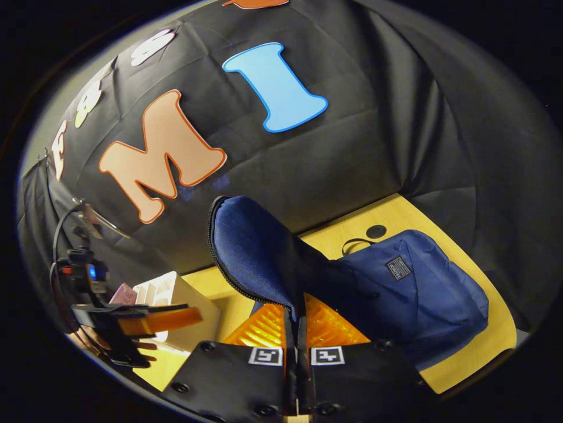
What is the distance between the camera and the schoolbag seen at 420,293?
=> Around 22.2cm.
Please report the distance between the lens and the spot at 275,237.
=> Around 15.2cm.
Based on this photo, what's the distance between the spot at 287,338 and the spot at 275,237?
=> Around 9.1cm.
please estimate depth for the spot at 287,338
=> Around 7.6cm.
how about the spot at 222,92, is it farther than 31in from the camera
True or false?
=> False.
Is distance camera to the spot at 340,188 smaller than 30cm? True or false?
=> False.
